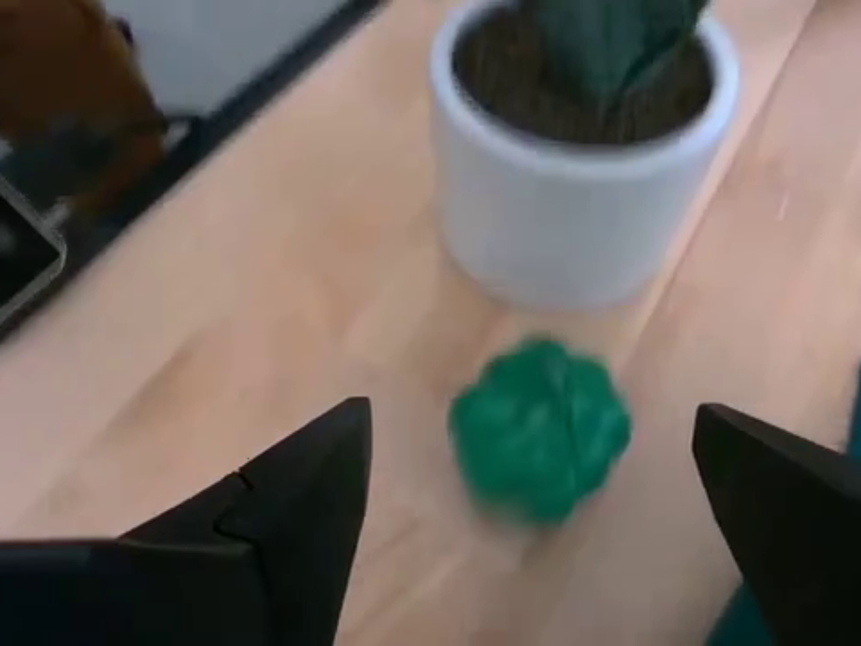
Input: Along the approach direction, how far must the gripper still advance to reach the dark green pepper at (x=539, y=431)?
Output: Looks like 2.9 centimetres.
